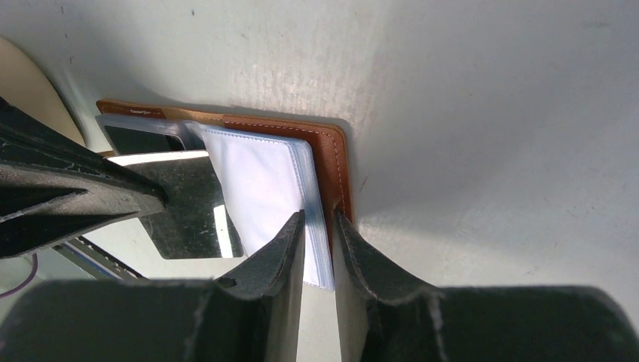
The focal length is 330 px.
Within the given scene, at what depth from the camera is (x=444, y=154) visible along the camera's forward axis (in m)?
0.109

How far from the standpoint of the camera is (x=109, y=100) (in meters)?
0.184

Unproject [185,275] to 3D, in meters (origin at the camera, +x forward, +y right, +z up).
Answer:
(0.313, -0.132, -0.091)

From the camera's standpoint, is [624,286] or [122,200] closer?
[624,286]

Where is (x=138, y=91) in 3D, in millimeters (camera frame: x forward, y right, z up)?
(168, -96, 47)

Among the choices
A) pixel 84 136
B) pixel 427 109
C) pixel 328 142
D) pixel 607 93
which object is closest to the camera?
pixel 607 93

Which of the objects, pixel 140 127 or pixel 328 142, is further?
pixel 140 127

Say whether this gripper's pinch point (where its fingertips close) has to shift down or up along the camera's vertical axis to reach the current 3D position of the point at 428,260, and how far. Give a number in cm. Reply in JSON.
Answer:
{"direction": "down", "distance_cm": 1.8}

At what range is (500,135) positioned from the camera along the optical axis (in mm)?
96

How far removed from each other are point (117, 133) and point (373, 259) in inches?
6.10

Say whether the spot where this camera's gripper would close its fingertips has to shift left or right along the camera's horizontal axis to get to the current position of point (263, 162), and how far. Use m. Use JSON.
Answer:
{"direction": "left", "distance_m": 0.024}

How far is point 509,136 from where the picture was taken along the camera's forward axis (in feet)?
0.313

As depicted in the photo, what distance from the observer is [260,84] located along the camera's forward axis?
0.419 feet

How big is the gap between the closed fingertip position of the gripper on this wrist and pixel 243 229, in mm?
54

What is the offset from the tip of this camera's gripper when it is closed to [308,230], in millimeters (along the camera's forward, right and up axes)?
(6, -5, -7)

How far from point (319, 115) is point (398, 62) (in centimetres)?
3.7

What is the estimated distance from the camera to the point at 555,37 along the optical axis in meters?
0.076

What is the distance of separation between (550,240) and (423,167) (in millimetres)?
49

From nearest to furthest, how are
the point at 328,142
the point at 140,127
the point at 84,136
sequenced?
1. the point at 328,142
2. the point at 140,127
3. the point at 84,136

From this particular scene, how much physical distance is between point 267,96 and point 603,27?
10.2 centimetres

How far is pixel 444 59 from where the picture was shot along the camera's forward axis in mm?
91

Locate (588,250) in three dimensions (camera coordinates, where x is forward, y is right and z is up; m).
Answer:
(0.105, 0.087, -0.023)

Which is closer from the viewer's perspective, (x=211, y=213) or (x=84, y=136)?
(x=211, y=213)

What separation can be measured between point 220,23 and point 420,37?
0.073m

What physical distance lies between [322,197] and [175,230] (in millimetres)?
105

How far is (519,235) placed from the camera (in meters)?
0.114

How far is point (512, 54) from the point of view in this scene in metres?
0.082
